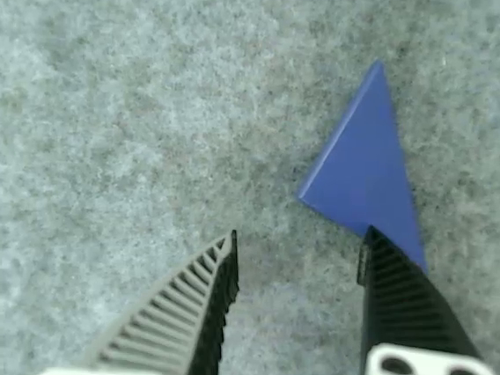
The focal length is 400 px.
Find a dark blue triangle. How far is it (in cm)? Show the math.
Position in the image: (356, 182)
Edges: (301, 187), (403, 164)
Span in pixels = sqrt((403 - 301)^2 + (187 - 164)^2) = 105 px
True span ≈ 3.2 cm
Depth = focal length * true span / span in pixels = 400 * 3.2 / 105 = 12.2 cm
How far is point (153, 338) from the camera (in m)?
0.082
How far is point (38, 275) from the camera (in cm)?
12.6
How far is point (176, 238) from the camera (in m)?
0.129
